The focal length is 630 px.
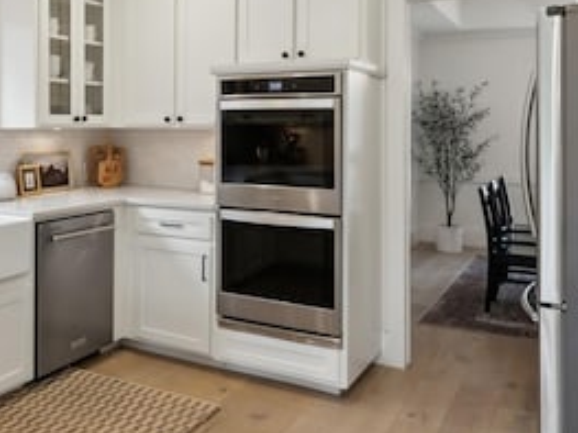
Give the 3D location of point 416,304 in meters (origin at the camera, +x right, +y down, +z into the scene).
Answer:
(0.92, 0.63, 5.18)

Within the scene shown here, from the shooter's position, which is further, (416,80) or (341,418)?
(416,80)

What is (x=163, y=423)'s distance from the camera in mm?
2942

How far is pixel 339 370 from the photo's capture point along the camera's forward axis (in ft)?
10.9

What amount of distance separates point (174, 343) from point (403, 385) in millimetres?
1236

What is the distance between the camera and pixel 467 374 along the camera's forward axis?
3.78 m

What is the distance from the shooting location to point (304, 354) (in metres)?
3.37

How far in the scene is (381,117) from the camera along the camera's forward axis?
3.66 meters

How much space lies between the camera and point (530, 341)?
4.40 m

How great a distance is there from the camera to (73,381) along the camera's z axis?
3.28 m

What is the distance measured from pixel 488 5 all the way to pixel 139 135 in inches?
141

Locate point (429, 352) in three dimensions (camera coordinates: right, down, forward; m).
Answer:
(0.80, 0.78, 4.12)

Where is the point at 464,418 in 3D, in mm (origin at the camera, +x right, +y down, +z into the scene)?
(771, 895, 3239)

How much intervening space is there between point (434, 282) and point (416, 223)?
1.87 meters

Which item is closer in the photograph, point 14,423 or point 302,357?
point 14,423

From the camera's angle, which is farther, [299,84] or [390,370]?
[390,370]

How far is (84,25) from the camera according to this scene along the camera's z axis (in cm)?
381

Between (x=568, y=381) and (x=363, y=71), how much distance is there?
1.62 metres

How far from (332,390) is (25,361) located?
152 cm

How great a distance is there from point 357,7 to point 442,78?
426cm

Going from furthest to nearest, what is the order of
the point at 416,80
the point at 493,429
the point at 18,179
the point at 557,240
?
1. the point at 416,80
2. the point at 18,179
3. the point at 493,429
4. the point at 557,240

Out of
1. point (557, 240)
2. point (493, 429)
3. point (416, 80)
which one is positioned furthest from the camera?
point (416, 80)

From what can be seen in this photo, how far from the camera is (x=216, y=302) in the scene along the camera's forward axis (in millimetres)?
3513
